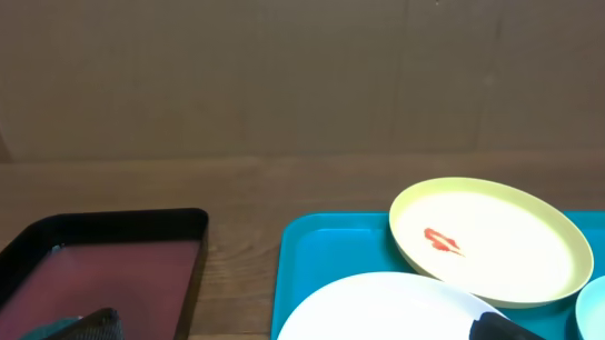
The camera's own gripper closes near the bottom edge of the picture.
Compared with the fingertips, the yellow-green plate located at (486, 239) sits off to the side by 19.9 cm right.
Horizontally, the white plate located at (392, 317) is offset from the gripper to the right.
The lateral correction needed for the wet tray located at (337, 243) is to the right.
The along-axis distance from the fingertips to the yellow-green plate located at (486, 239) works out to 25.3 cm.
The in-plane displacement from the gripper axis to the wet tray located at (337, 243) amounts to 4.3 cm right and 14.3 cm down.
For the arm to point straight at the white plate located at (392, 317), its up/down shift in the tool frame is 14.6 cm down.
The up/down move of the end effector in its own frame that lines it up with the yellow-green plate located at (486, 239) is 13.1 cm down.
